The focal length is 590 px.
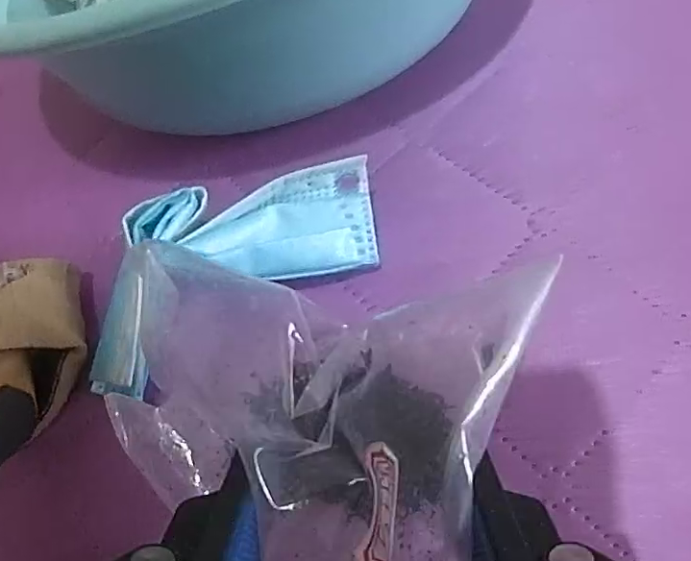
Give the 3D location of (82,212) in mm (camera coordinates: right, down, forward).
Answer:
(-113, -29, 234)

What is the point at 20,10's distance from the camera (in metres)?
0.225

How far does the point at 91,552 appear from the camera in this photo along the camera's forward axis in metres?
0.163

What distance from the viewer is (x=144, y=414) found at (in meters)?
0.126

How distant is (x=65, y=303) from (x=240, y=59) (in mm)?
101

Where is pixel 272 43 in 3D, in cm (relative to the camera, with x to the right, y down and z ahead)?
(-2.3, -7.3, 17.1)

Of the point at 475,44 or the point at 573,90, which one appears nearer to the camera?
the point at 573,90

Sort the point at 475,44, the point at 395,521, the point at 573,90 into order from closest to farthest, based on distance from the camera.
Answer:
1. the point at 395,521
2. the point at 573,90
3. the point at 475,44

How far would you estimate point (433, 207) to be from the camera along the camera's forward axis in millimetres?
196

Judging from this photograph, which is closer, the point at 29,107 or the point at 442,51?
the point at 442,51

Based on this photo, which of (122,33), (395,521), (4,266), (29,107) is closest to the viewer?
(395,521)

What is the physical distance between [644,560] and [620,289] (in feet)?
0.264

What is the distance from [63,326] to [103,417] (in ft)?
0.110

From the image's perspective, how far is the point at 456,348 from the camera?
0.354ft

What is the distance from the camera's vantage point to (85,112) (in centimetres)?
26.8

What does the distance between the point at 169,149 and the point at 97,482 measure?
0.139 meters

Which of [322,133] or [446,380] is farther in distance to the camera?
[322,133]

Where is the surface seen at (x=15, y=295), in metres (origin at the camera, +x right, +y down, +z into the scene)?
(-0.110, 0.004, 0.175)

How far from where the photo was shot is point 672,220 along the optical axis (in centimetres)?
17.2

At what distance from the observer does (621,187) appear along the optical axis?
0.183 metres

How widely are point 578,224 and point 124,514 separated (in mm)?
172

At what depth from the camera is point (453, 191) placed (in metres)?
0.198

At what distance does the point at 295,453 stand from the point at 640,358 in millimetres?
105
